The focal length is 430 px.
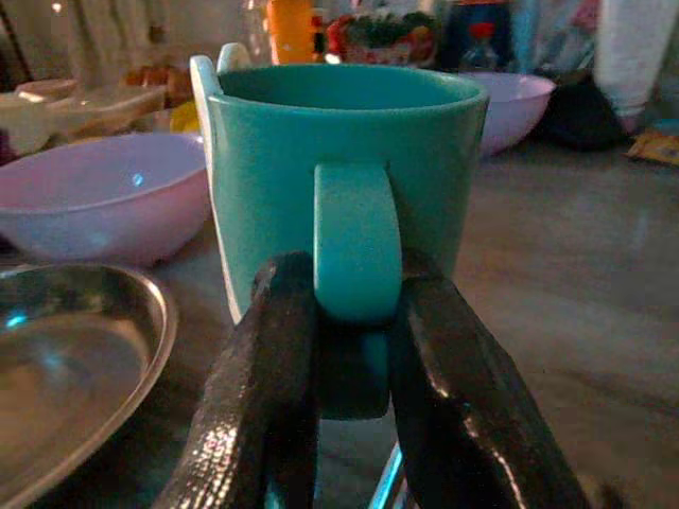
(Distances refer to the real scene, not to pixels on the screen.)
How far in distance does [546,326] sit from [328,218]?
0.581 feet

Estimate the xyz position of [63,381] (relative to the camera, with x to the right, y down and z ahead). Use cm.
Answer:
(-12.9, 6.0, 19.6)

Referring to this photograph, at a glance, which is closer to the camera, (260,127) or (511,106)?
(260,127)

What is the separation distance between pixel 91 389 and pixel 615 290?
10.54 inches

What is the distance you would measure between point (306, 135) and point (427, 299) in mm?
41

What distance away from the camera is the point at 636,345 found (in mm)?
197

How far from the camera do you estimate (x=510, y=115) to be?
1.216 ft

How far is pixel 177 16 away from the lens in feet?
2.650

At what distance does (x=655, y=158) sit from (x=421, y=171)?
0.395 meters

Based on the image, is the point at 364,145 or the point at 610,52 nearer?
the point at 364,145

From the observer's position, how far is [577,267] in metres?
0.253

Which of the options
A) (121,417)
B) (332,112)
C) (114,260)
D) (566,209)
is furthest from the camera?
(566,209)

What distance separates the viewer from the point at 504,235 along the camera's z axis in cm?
29.1

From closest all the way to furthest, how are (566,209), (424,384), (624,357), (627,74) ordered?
(424,384), (624,357), (566,209), (627,74)

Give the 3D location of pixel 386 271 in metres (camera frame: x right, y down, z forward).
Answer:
(0.007, 0.004, 0.071)

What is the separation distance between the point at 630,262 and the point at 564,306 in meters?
0.067

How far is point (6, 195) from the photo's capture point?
0.834 ft

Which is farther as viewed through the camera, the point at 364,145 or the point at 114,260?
the point at 114,260

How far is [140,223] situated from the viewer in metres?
0.228

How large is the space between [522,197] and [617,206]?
0.066m

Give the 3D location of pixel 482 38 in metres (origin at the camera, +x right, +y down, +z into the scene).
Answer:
(0.157, -0.238, 0.479)

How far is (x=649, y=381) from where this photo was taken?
18.0 centimetres

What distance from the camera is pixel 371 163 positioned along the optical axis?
8.9cm
